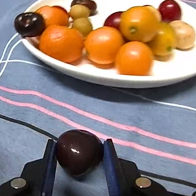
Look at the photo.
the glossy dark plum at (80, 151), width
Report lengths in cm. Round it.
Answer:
around 3 centimeters
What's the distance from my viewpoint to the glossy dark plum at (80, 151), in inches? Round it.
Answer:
around 4 inches
